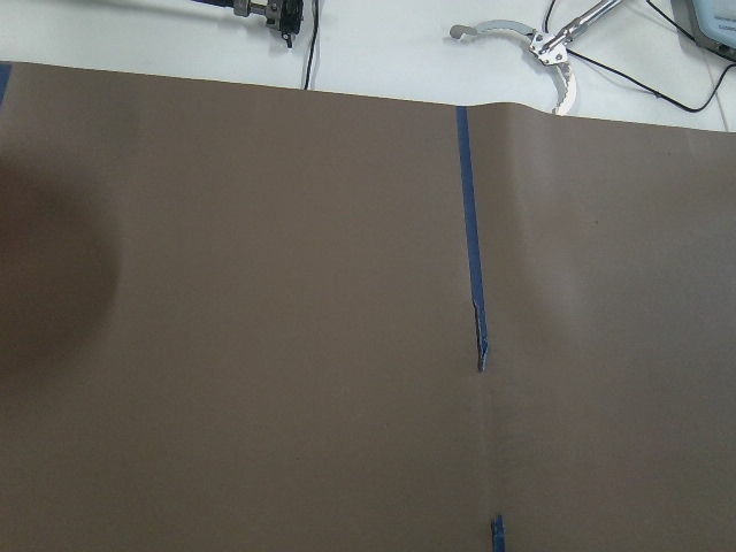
depth reading for the spot at pixel 376,446 (cm) = 38.9
the spot at pixel 84,146 depth (from camera) (cm) = 43.3
the spot at pixel 420,308 to the spot at pixel 376,446 dist (cm) = 11.3
nearest pick (the spot at pixel 478,251, the spot at pixel 338,488) = spot at pixel 338,488
the spot at pixel 332,311 camera distance (cm) = 41.9
the spot at pixel 84,146 distance from the spot at pixel 478,251 (cm) = 33.6
